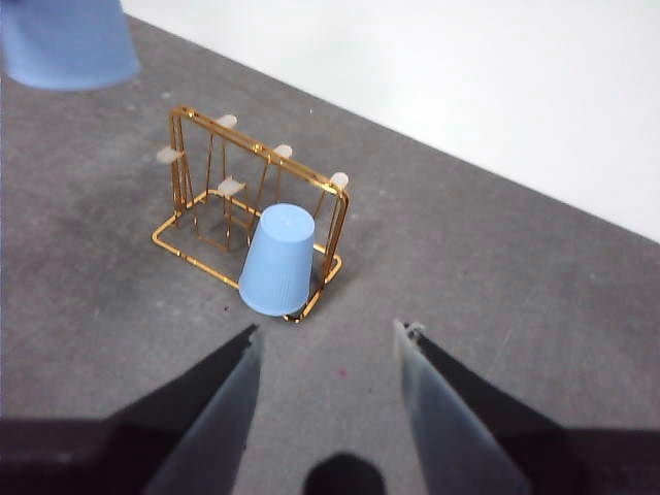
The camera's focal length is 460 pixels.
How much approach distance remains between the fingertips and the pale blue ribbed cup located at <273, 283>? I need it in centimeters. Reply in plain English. For the fingertips to be even with the pale blue ribbed cup located at <273, 283>, the arm must advance 32.6 cm.
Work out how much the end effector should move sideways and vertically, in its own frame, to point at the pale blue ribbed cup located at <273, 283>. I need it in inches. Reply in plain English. In the end effector's frame, pointing the fingers straight at the pale blue ribbed cup located at <273, 283> calls for a shift of 2.6 in to the left and 5.5 in down.
